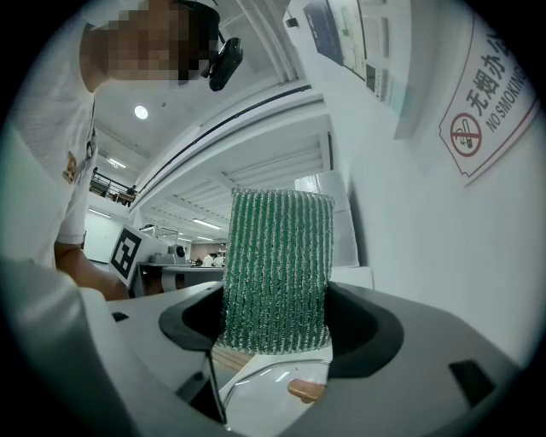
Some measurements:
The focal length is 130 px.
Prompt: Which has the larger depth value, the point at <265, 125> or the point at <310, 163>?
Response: the point at <310, 163>

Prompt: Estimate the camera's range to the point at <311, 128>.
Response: 1.21 m

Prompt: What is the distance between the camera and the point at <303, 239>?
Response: 0.10 m

